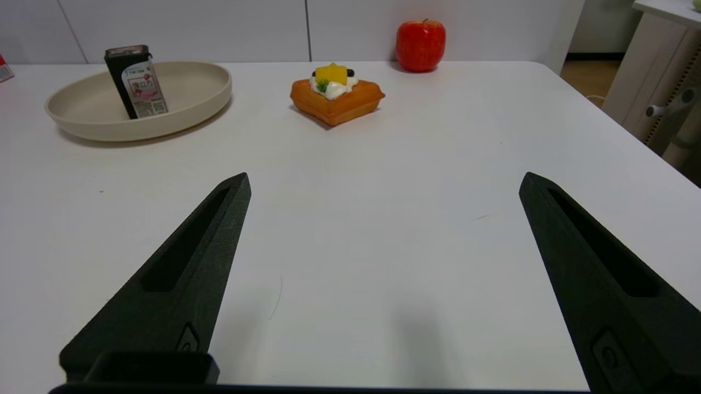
**Depth estimate for point [399, 218], please. Give it in cm. Leave out the unit.**
30.0

**Depth estimate for point [626, 152], please. Give it in cm. Leave out the unit.**
37.9

**Depth estimate for point [253, 85], please. Give it in cm. Leave out the unit.**
55.3

